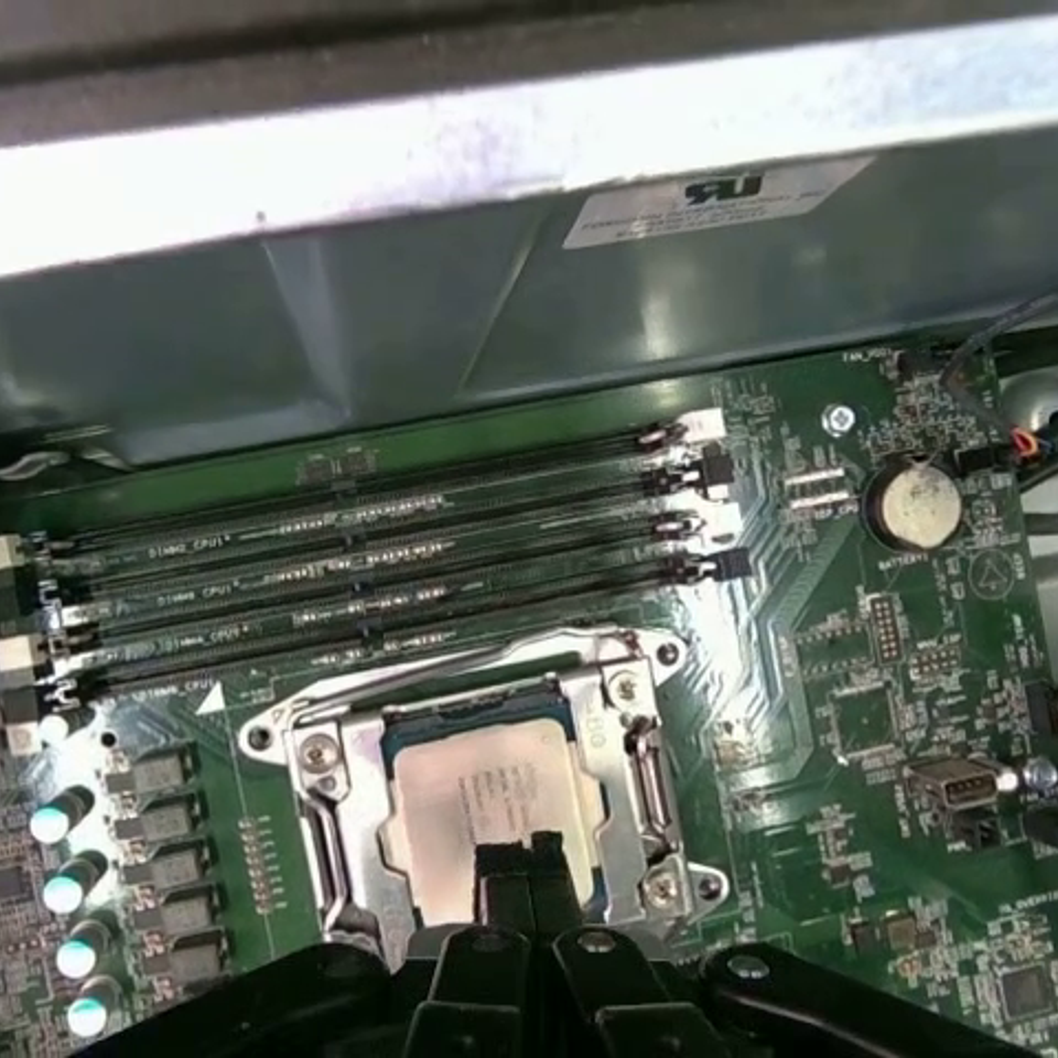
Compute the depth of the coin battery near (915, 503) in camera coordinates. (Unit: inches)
I'd estimate 8.1 in.
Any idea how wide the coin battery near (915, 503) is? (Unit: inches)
My estimate is 0.9 in.
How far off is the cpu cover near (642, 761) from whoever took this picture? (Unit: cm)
It's roughly 19.7 cm from the lens.
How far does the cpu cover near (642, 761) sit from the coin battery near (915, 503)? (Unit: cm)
Somewhere around 8.8 cm.
